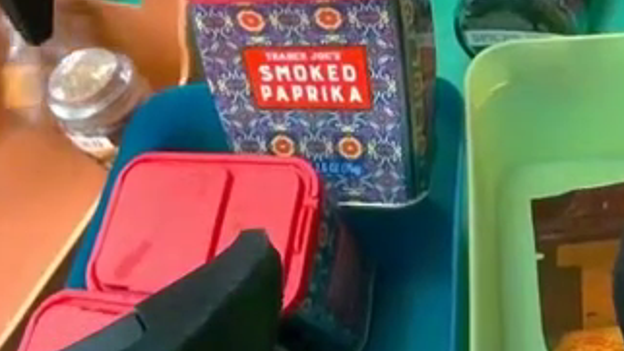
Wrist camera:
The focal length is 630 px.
hand lateral shift for the yellow-green bin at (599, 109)	Right by 7.3 cm.
the yellow-green bin offset from the jaw tips along pointing direction	14.4 cm.
